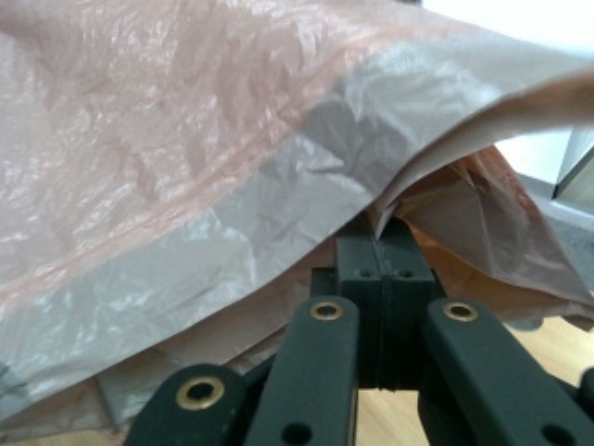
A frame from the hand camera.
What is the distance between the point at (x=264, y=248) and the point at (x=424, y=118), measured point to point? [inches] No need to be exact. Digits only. 2
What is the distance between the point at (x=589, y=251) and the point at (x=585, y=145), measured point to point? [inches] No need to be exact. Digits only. 25
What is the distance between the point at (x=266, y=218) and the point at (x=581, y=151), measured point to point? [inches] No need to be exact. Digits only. 81
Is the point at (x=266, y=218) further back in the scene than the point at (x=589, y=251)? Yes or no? No
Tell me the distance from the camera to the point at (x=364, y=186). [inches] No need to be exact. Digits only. 4
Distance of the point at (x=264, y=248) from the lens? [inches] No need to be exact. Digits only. 4
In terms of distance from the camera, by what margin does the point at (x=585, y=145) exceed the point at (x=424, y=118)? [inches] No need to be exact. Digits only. 63
